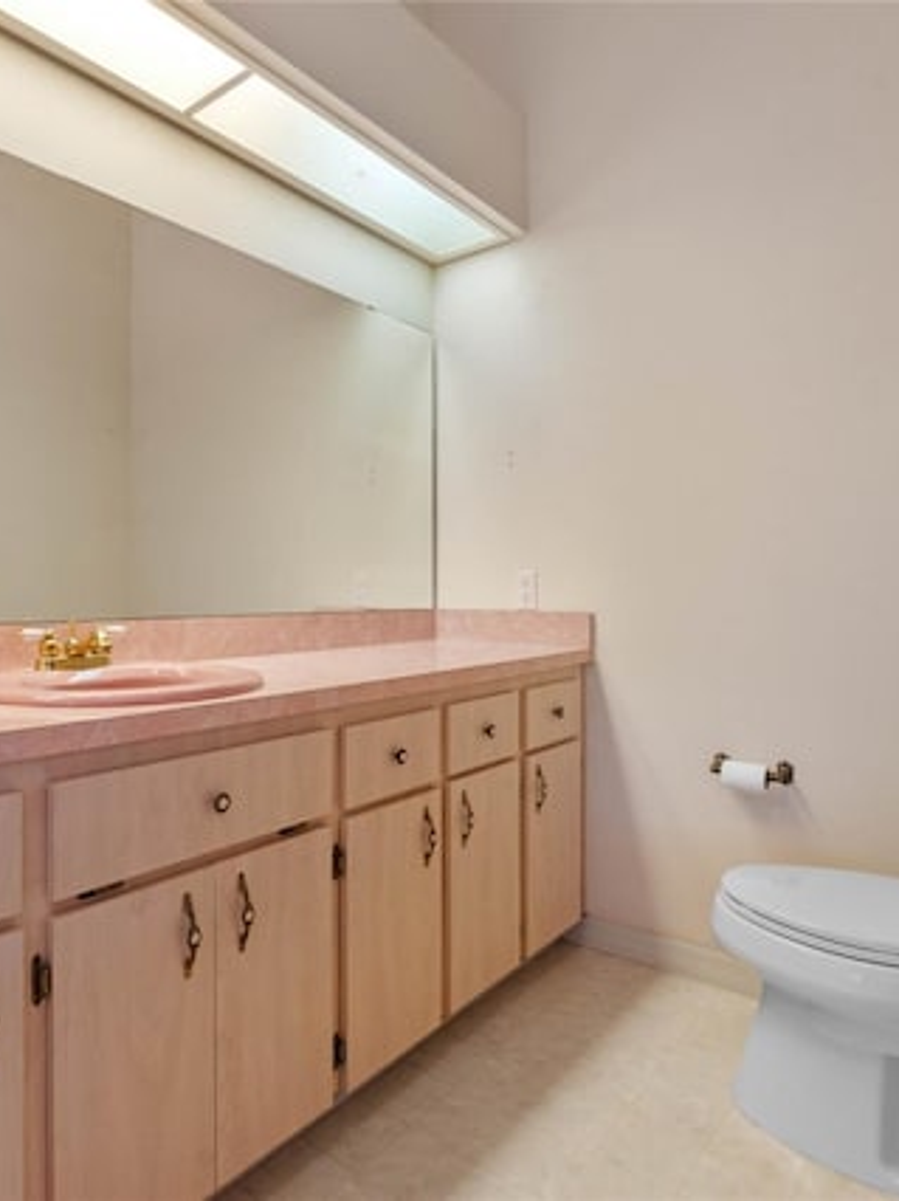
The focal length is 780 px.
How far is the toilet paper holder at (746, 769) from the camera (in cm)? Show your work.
Opposite edges: (709, 767), (795, 778)
True size: about 21.2 cm
Apparent size = sqrt((795 - 709)^2 + (778 - 767)^2) = 87 px
Depth = focal length * true size / apparent size = 780 * 21.2 / 87 = 190.1 cm
